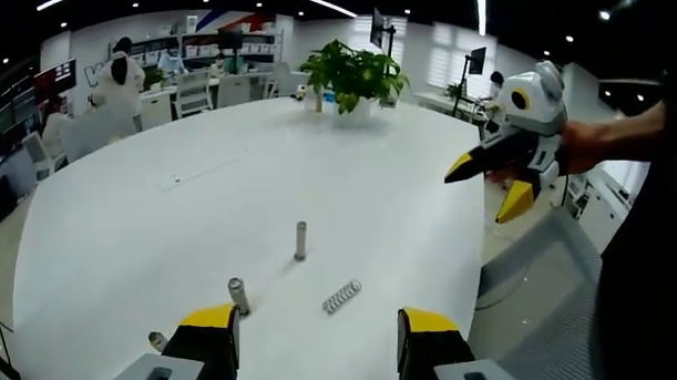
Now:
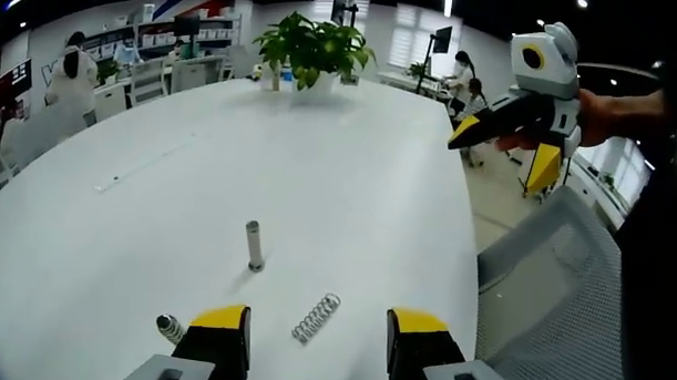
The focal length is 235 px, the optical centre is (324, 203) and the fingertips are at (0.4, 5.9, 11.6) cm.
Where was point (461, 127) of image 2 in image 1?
[456, 164]
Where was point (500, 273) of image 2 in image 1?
[499, 282]
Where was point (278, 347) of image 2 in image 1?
[308, 318]
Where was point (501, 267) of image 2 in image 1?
[500, 277]
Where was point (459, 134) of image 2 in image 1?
[454, 170]
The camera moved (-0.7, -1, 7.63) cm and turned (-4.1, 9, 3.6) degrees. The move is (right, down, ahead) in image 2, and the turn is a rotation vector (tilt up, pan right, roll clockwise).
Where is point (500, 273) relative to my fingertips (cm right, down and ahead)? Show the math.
In image 1: (499, 282)
Lens distortion: too large to triangulate
Depth by eye ≈ 23.2 cm
Right of the camera ≈ 22.9 cm
Down from the camera ≈ 9.1 cm
Offset = (right, down, depth) - fingertips = (22.9, 9.1, 23.2) - (0.4, 5.9, 11.6) = (22.5, 3.2, 11.6) cm
Is that point where the fingertips would close? no
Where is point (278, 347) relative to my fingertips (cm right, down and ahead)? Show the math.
In image 1: (308, 318)
Lens distortion: too large to triangulate
Depth by eye ≈ 16.3 cm
Right of the camera ≈ -3.7 cm
Down from the camera ≈ 11.8 cm
Offset = (right, down, depth) - fingertips = (-3.7, 11.8, 16.3) - (0.4, 5.9, 11.6) = (-4.1, 5.9, 4.7) cm
Is that point where the fingertips would close? no
